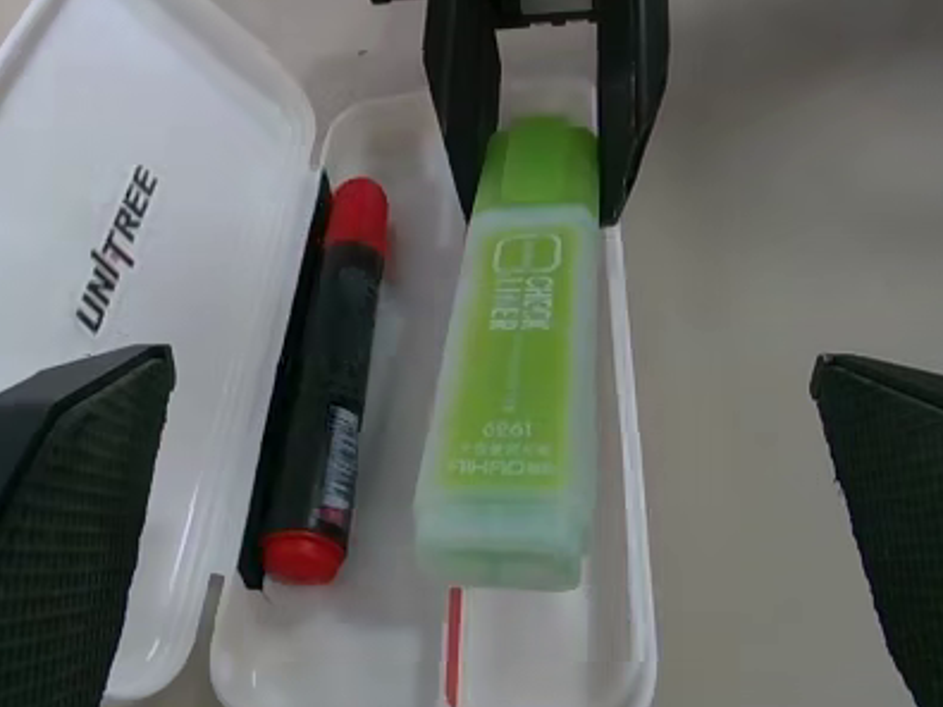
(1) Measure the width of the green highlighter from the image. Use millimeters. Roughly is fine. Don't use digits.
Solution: Twenty-seven millimetres.
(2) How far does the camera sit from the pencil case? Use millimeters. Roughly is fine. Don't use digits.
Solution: Two hundred twenty-five millimetres.
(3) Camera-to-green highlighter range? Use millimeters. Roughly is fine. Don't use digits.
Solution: One hundred seventy-one millimetres.
